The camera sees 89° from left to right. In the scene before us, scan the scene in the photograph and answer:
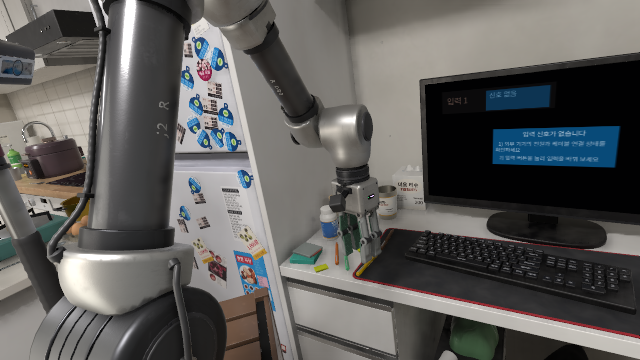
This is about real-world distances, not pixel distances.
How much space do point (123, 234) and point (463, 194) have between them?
914 mm

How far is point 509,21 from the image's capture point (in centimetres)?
98.7

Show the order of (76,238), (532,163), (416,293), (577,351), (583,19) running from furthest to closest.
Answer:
(76,238)
(577,351)
(583,19)
(532,163)
(416,293)

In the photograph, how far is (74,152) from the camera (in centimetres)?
216.7

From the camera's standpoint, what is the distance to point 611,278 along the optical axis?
64.0 centimetres

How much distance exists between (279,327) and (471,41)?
1107mm

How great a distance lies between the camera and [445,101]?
0.924 m

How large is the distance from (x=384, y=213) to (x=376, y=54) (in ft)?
1.959

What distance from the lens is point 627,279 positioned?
631 mm

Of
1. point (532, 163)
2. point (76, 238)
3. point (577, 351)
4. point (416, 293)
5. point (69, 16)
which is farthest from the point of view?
point (69, 16)

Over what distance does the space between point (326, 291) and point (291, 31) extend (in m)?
0.741

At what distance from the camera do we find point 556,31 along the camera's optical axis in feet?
3.084

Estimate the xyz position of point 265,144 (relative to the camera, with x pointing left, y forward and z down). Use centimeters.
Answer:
(14.4, 86.0, -9.4)

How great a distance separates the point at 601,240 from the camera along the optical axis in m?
0.791

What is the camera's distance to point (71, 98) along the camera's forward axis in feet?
8.295

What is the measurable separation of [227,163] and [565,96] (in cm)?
87.6

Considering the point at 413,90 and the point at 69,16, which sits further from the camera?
the point at 69,16

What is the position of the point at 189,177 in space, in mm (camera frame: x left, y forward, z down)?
(404, 1008, -8)

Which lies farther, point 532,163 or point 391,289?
point 532,163

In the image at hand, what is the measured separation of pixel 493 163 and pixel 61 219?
58.03 inches

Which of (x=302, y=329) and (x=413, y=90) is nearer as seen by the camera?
(x=302, y=329)

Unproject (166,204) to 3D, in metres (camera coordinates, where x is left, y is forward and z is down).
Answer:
(0.144, 0.305, 0.023)

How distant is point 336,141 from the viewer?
57.3 cm
